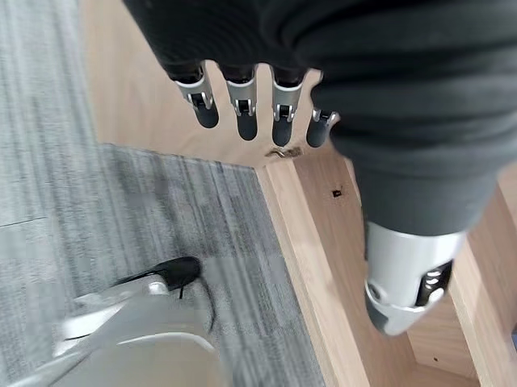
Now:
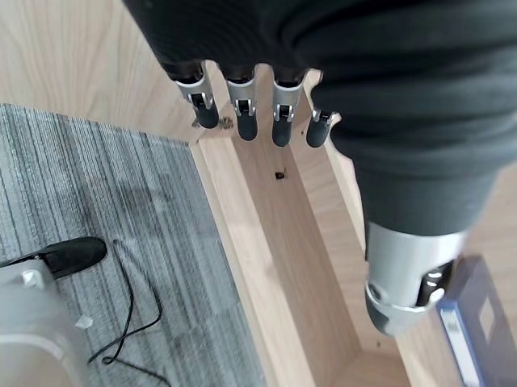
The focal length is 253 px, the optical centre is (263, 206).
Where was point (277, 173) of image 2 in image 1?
[334, 191]
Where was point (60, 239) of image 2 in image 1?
[159, 259]
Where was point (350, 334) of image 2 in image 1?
[406, 349]
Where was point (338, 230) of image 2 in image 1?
hidden
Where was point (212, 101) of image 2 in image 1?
on the gripper
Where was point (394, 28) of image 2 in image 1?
on the gripper
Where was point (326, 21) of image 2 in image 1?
on the gripper
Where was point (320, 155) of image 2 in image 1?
hidden
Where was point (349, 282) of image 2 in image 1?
hidden
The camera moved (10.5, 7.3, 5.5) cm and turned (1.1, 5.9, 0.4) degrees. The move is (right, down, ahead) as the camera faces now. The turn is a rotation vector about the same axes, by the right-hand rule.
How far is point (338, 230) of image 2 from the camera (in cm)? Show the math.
Same point in image 1: hidden, so can't triangulate
Depth by eye ≈ 80.4 cm
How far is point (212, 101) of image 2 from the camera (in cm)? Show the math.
Same point in image 1: it moves with the camera, so can't triangulate
Depth by eye ≈ 16.0 cm
